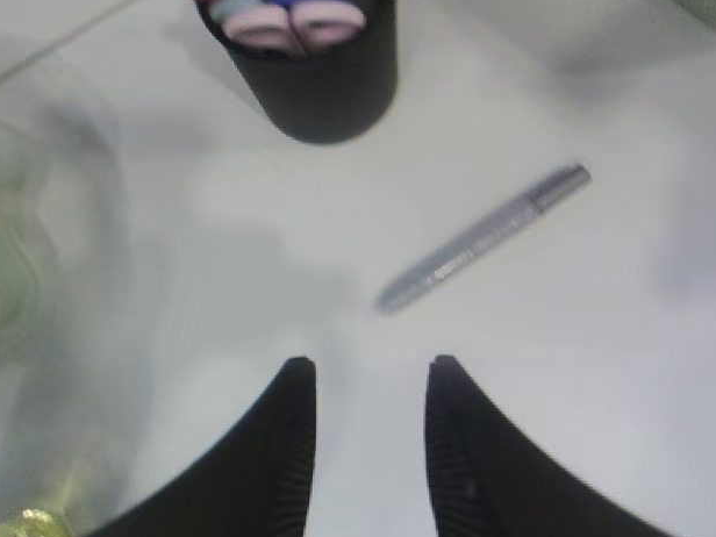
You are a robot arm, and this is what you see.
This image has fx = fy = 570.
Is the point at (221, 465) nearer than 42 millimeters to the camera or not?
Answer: No.
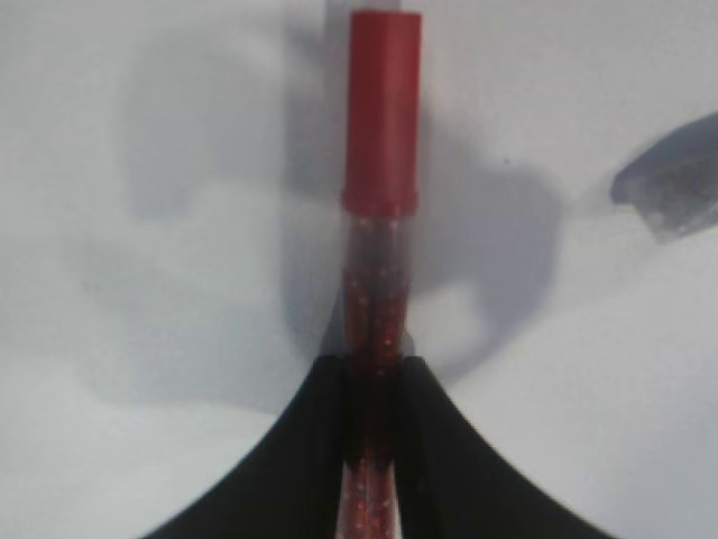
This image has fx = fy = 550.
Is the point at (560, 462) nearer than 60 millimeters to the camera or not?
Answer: No.
